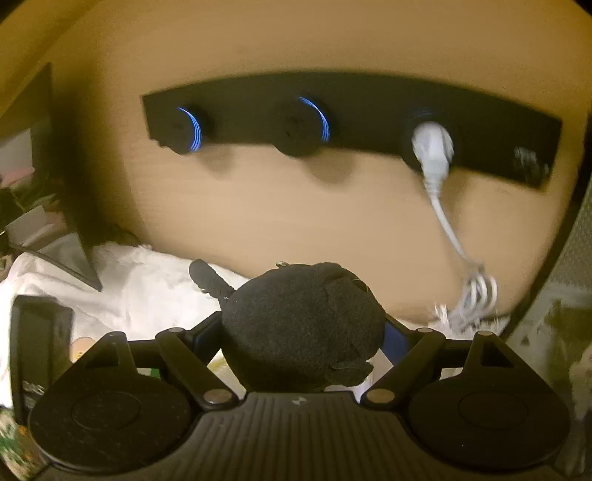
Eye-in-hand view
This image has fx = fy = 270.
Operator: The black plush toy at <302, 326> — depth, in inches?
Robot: 4.1 inches.
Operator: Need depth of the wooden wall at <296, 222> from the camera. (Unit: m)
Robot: It's roughly 0.370 metres from the lens.
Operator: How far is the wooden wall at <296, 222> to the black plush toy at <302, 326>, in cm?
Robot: Looks like 27.3 centimetres.
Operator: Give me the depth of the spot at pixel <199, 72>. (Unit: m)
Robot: Depth: 0.281 metres.
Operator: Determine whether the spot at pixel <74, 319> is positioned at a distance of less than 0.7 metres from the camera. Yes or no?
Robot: yes
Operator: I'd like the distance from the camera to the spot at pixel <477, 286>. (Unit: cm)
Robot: 28.4 centimetres or so.
